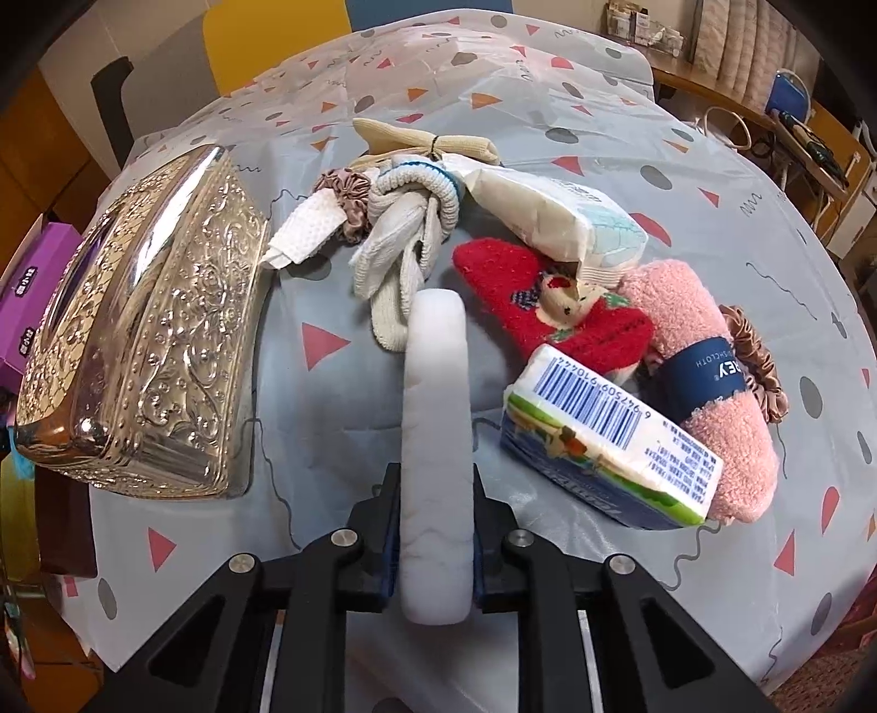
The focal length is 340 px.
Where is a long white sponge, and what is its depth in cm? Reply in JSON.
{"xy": [436, 395], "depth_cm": 10.0}
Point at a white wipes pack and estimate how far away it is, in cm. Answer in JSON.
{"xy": [554, 214], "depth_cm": 12.8}
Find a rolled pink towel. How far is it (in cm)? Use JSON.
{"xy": [707, 351], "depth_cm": 10.5}
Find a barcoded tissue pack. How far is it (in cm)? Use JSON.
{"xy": [609, 445], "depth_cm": 8.3}
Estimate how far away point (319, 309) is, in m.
0.17
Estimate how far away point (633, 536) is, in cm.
11.5
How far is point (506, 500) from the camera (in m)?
0.13
